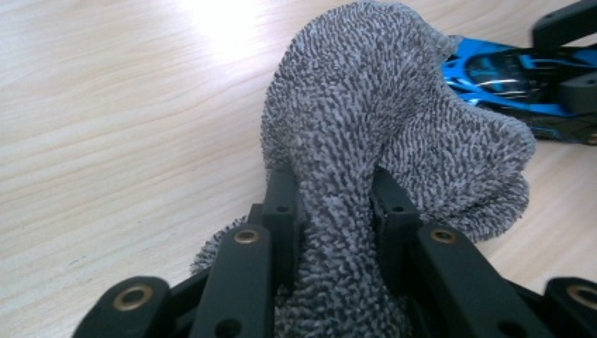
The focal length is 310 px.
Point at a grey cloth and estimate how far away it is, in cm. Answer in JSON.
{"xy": [363, 111], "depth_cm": 8.6}
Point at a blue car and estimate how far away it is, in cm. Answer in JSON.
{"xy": [531, 83], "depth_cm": 17.5}
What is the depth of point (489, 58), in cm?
18.9
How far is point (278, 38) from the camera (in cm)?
21.9
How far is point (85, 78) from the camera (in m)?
0.181
